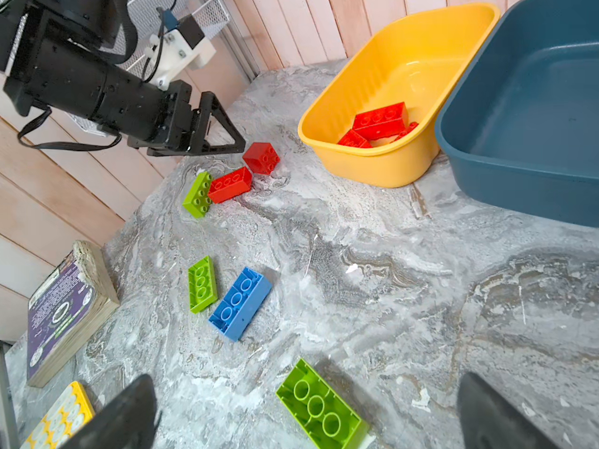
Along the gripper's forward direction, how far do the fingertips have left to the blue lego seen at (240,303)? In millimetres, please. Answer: 189
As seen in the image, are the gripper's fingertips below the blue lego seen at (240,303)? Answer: yes
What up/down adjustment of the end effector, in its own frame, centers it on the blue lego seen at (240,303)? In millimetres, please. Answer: down: 136
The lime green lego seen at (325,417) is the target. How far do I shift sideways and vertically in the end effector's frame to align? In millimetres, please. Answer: right: 11, down: 132
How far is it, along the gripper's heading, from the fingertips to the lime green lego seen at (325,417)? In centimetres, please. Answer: 7.6
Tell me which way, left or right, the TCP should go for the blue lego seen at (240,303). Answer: left
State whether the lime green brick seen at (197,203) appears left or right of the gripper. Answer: left
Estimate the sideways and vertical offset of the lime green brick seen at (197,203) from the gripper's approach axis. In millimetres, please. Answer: left: 177, down: 119
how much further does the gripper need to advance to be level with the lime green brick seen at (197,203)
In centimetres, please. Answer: 38.0
